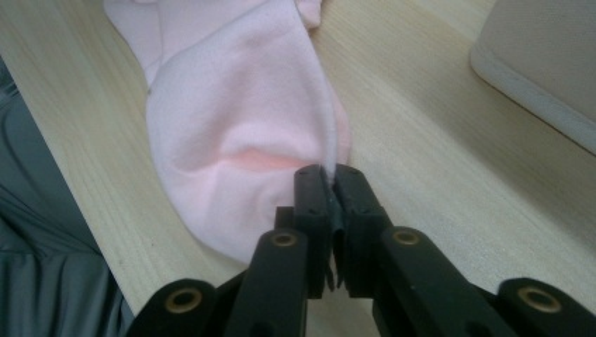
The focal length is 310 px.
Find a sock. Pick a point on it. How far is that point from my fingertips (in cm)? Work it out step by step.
Where the fingertips would meet: at (321, 186), depth ≈ 11.2 cm
Sock: at (239, 120), depth ≈ 12.1 cm
Ahead = object depth - fingertip depth = 12.1 - 11.2 = 0.9 cm
Right of the fingertips ≈ -3.2 cm
Down from the fingertips ≈ -2.6 cm
Straight-line distance = sqrt(ahead^2 + right^2 + down^2) = sqrt(0.9^2 + (-3.2)^2 + (-2.6)^2) = 4.2 cm
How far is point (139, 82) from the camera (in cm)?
16.5
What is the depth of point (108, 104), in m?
0.16
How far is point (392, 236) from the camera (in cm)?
6.9
